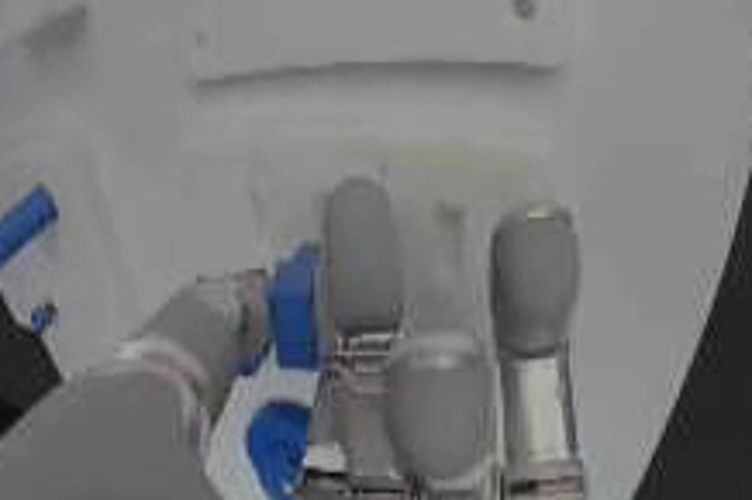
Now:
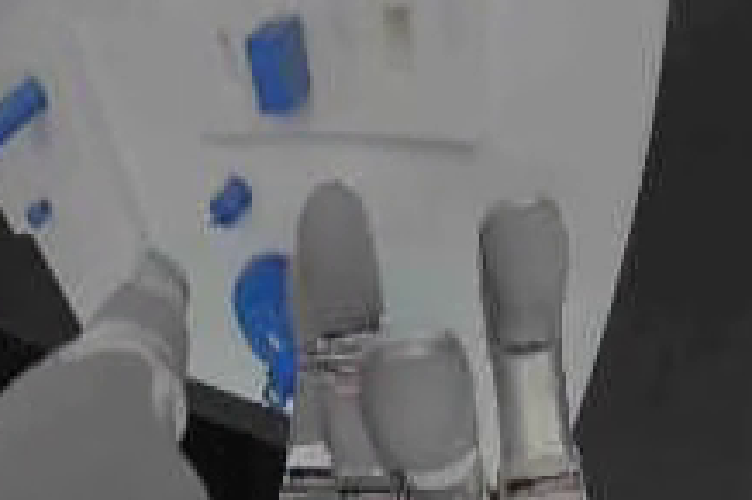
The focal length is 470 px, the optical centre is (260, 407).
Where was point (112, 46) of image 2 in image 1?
[132, 174]
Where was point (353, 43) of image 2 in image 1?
[400, 232]
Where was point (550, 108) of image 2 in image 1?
[593, 315]
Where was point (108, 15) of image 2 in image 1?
[130, 142]
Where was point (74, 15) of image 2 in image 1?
[92, 133]
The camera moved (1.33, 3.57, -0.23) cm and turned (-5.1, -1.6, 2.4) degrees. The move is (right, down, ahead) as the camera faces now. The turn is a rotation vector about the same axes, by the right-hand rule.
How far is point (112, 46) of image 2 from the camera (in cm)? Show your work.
In image 1: (132, 174)
Lens distortion: too large to triangulate
Estimated depth ~ 17.4 cm
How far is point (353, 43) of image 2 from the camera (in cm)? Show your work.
In image 1: (400, 232)
Lens distortion: too large to triangulate
Estimated depth ~ 12.5 cm
